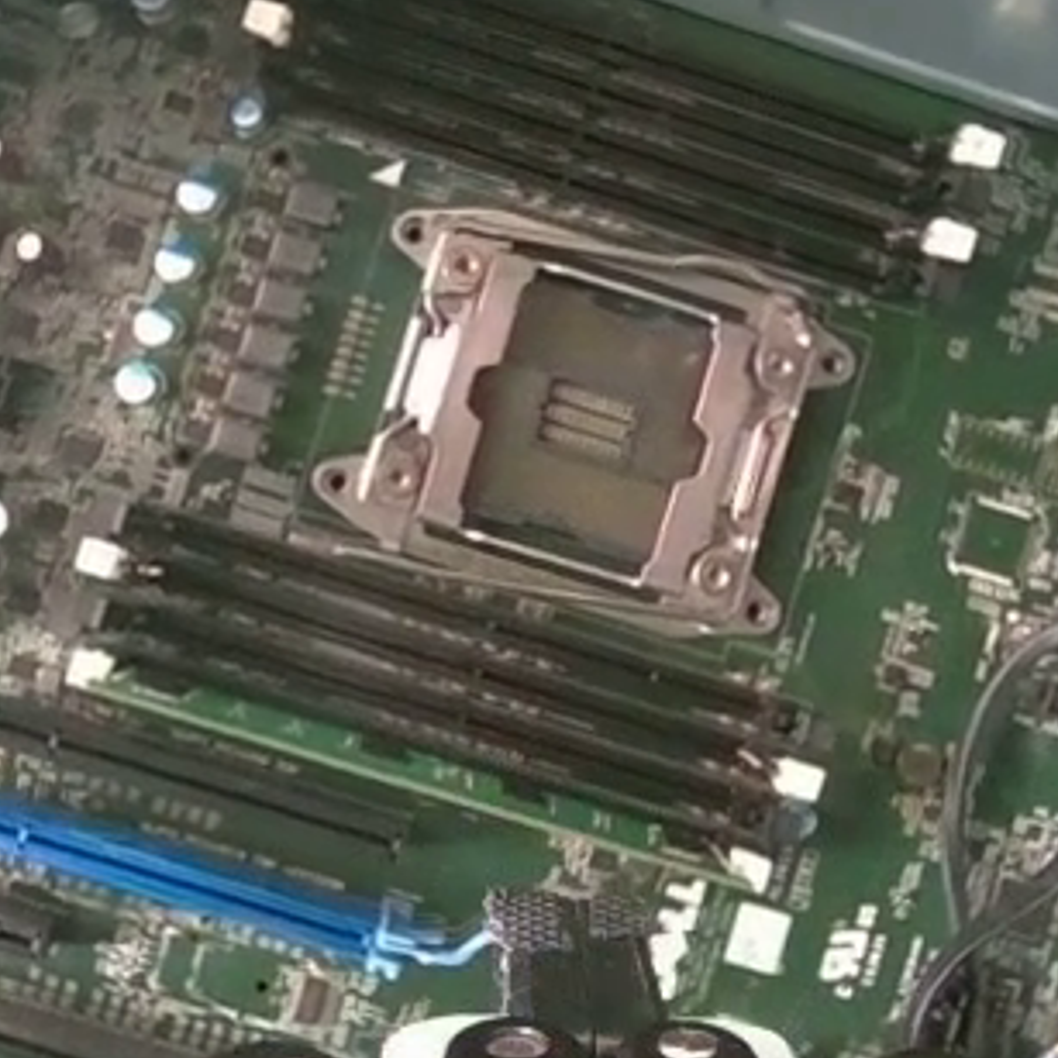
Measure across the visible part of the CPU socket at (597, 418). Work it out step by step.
Actual size ≈ 8.4 cm
Opposite edges: (397, 365), (780, 467)
Size in pixels = √((780 - 397)² + (467 - 365)²) = 396 px
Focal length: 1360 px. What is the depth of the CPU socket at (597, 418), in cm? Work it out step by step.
Depth = focal length · actual size / size in pixels = 1360 · 8.4 / 396 = 28.8 cm
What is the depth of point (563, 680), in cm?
28.7
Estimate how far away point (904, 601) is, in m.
0.29
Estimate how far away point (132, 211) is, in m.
0.29
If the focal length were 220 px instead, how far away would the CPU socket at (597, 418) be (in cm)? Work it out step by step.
Depth = focal length · actual size / size in pixels = 220 · 8.4 / 396 = 4.7 cm
